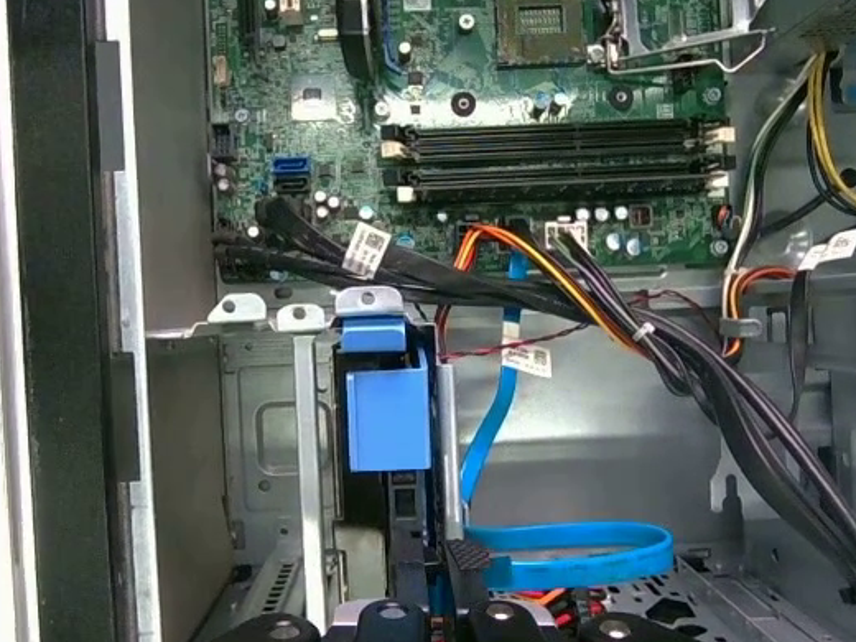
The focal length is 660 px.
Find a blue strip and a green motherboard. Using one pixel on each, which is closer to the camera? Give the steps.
Blue strip: pixel (647, 545), depth ≈ 18.6 cm
Green motherboard: pixel (479, 106), depth ≈ 31.2 cm
Depths: 18.6 < 31.2
Answer: blue strip
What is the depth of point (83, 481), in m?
0.155
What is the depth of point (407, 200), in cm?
29.1
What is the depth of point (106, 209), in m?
0.159
